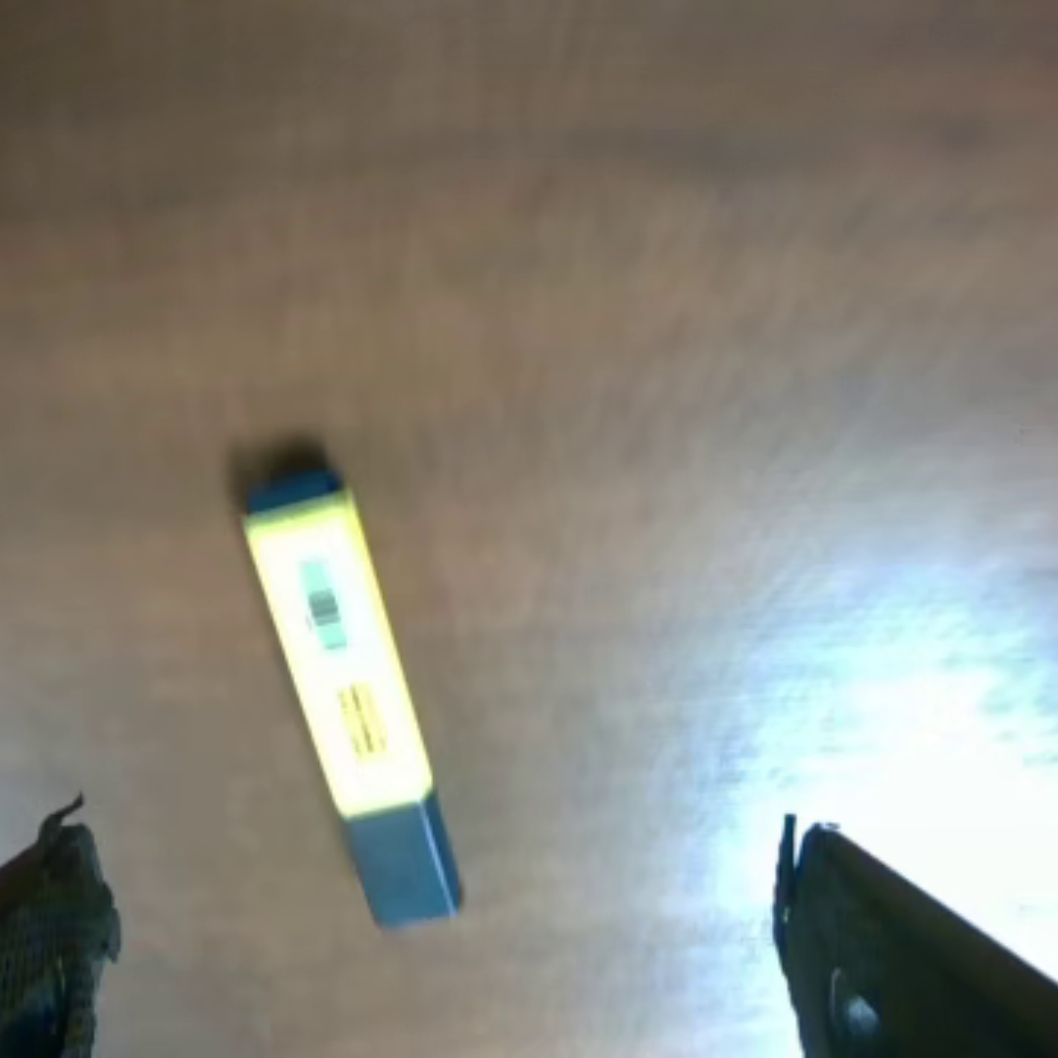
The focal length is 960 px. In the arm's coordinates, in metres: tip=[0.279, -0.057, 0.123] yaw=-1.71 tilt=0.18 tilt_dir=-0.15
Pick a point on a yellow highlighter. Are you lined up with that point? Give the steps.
Yellow highlighter: pixel (298, 524)
Spot straight below the gripper: (452, 531)
Error right in the picture ≈ -0.034 m
Error up in the picture ≈ 0.005 m
Picture right, in the arm's axes = (cos(yaw), sin(yaw)) = (cos(-1.71), sin(-1.71)) = (-0.139, -0.990)
Picture up, in the arm's axes = (-sin(yaw), cos(yaw)) = (0.990, -0.139)
Move = error right × picture right + error up × picture up = -0.034 × (-0.139, -0.990) + 0.005 × (0.990, -0.139) = (0.010, 0.033) m
Target = tip + move = (0.279, -0.057) + (0.010, 0.033) = (0.289, -0.024) m
Length of the move = √(0.010² + 0.033²) = 0.034 m
Lined up (within 0.02 m)? 0.034 ≥ 0.02, so no
